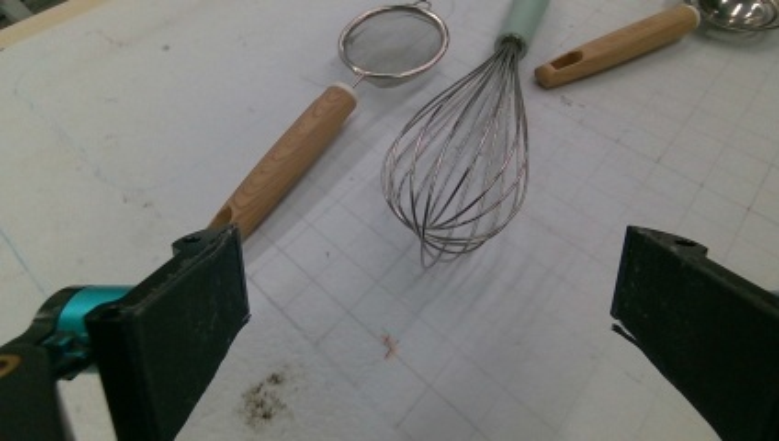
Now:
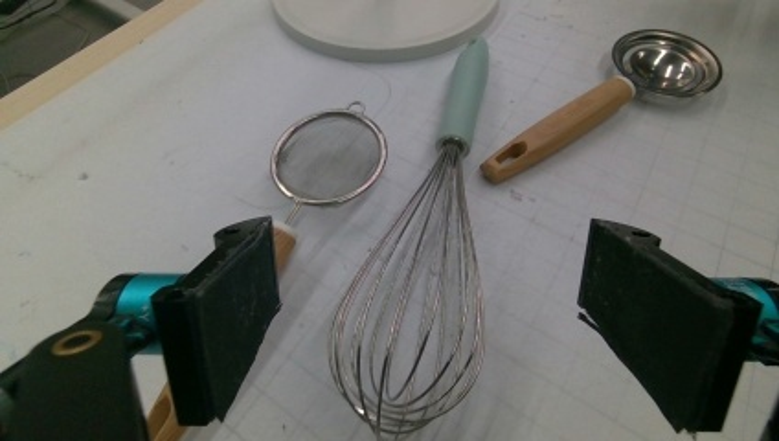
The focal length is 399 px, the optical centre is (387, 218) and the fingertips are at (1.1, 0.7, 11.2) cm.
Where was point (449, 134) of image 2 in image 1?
[509, 32]
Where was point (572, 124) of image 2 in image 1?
[631, 40]
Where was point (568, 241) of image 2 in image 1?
[613, 142]
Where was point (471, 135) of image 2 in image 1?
[529, 41]
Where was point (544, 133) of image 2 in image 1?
[603, 45]
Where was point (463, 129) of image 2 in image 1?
[524, 31]
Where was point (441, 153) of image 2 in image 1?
[499, 52]
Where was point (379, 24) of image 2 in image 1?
out of view
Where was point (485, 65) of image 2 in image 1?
out of view
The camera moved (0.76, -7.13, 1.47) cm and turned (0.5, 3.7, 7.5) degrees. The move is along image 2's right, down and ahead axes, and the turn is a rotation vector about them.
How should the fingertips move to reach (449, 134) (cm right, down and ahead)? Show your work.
In image 1: (509, 32)
Lens distortion: small
With the camera's turn undone = (509, 32) rotated by (-0.5, -3.7, -7.5) degrees = (457, 27)
Parallax in y = 27 - 134 = -107 px
Pixels from centre = 27 - 218 = -191 px
Depth = (focal length × move down - pixels from centre × move ahead) / parallax = (399 × (-7.13) - (-191) × 1.47) / (-107) = (-2844.87 - (-280.77)) / (-107) = -2564.1 / (-107) = 24.0 cm
Right of the camera = (x - centre x) × depth / focal length = (449 - 387) × 24.0 / 399 = 3.7 cm
Down from the camera = (y - centre y) × depth / focal length = (134 - 218) × 24.0 / 399 = -5.1 cm
From the fingertips = (right, down, depth) - fingertips = (3.7, -5.1, 24.0) - (1.1, 0.7, 11.2) = (2.6, -5.8, 12.8) cm
Between the fingers? no
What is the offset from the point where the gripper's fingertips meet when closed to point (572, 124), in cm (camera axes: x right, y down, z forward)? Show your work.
In image 1: (631, 40)
Lens distortion: small
With the camera's turn undone = (631, 40) rotated by (-0.5, -3.7, -7.5) degrees = (572, 23)
Parallax in y = 23 - 124 = -101 px
Pixels from centre = 23 - 218 = -195 px
Depth = (focal length × move down - pixels from centre × move ahead) / parallax = (399 × (-7.13) - (-195) × 1.47) / (-101) = (-2844.87 - (-286.65)) / (-101) = -2558.22 / (-101) = 25.3 cm
Right of the camera = (x - centre x) × depth / focal length = (572 - 387) × 25.3 / 399 = 11.7 cm
Down from the camera = (y - centre y) × depth / focal length = (124 - 218) × 25.3 / 399 = -6.0 cm
From the fingertips = (right, down, depth) - fingertips = (11.7, -6.0, 25.3) - (1.1, 0.7, 11.2) = (10.6, -6.7, 14.1) cm
Between the fingers? no
